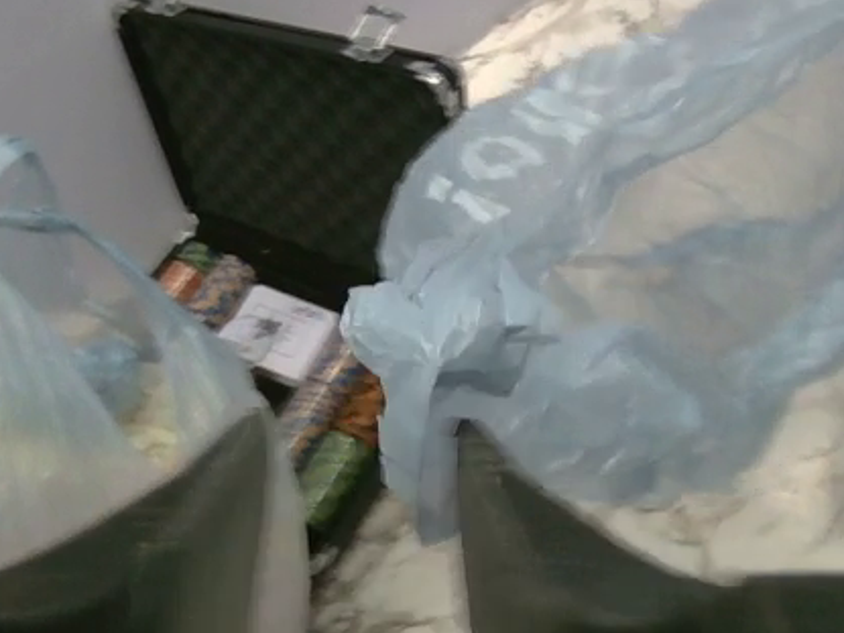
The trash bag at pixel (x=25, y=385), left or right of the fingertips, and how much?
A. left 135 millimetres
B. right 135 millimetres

A

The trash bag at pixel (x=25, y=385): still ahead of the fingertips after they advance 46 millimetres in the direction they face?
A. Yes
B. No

A

